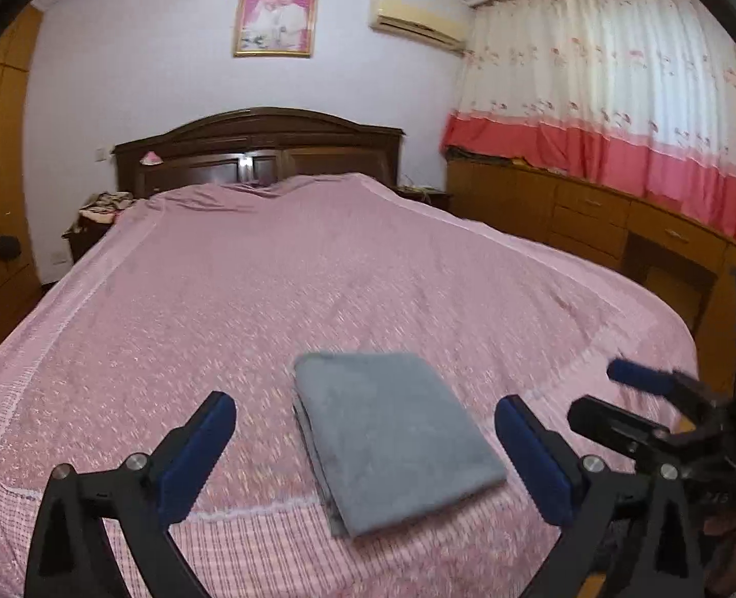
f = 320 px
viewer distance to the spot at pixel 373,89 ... 2.3 m
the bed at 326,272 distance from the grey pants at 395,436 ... 0.4 m
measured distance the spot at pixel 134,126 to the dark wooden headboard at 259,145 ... 1.0 m
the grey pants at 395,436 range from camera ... 0.2 m
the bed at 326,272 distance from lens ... 0.6 m
